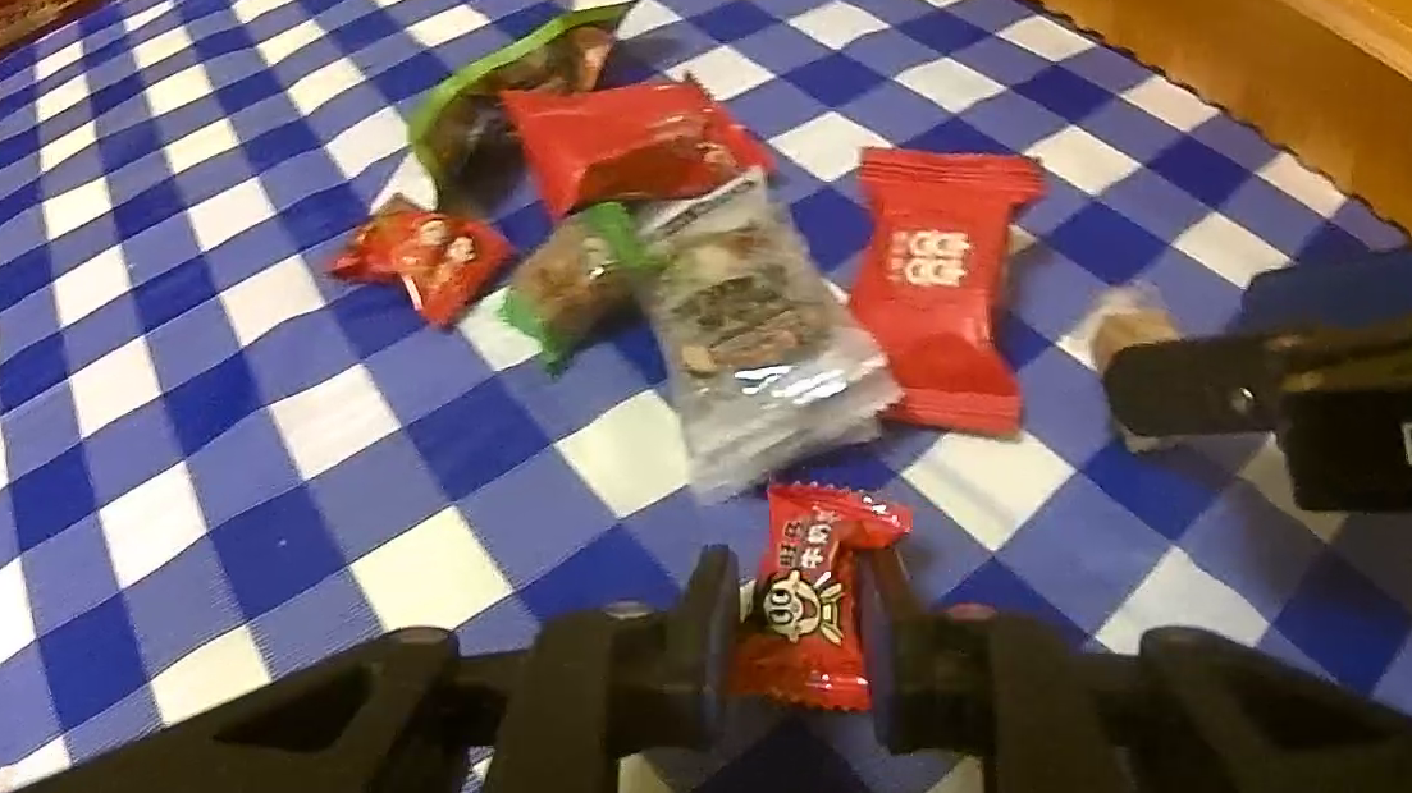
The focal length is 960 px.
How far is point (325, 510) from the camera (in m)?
0.194
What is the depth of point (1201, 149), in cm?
28.7
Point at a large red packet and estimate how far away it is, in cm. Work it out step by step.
Pixel: (941, 290)
Opposite edges: (854, 281), (1004, 296)
Span in pixels = sqrt((1004 - 854)^2 + (296 - 281)^2) = 151 px
Actual span: about 3.5 cm
Distance from the camera = focal length * actual span / span in pixels = 960 * 3.5 / 151 = 22.3 cm
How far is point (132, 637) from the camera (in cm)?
16.5
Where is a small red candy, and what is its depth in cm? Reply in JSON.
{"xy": [807, 617], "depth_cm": 14.7}
